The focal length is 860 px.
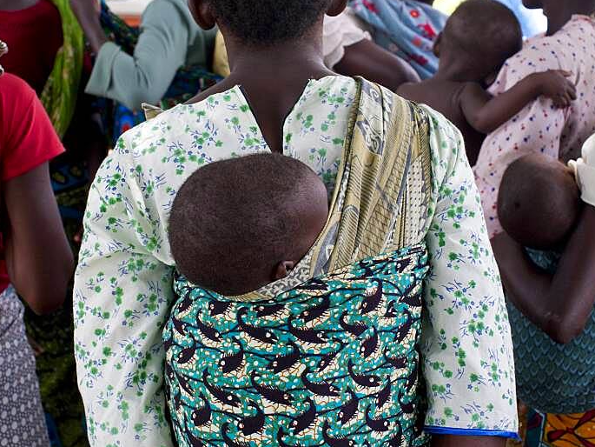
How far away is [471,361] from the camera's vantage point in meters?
1.43

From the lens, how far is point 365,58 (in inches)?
132

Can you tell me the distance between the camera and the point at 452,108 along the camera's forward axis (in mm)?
2904

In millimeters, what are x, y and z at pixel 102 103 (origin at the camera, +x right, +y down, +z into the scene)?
(-675, -414, 2941)

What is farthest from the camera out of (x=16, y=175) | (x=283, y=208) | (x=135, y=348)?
(x=16, y=175)

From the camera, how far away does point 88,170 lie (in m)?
3.02

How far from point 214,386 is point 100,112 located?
183 centimetres

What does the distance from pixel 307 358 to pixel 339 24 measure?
7.22 ft

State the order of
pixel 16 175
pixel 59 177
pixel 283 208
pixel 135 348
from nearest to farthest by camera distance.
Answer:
pixel 283 208 → pixel 135 348 → pixel 16 175 → pixel 59 177

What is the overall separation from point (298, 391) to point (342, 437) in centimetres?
11

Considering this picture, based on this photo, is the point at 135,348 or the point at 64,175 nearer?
the point at 135,348

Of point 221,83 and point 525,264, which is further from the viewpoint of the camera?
point 525,264

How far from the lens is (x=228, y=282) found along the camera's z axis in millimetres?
1224

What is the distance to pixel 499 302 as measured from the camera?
1462 mm

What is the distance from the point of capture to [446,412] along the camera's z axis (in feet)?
4.74

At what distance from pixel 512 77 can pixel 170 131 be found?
1.48m

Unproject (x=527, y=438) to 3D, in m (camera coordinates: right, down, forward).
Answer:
(0.63, 0.59, 2.37)

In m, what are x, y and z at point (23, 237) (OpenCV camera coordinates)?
(-0.63, 0.03, 1.96)

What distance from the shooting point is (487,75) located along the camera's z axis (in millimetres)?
2969

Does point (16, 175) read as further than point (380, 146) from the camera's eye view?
Yes

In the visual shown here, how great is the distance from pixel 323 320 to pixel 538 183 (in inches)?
32.4

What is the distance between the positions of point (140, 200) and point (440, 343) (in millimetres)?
551

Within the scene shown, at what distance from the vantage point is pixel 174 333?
1427 mm
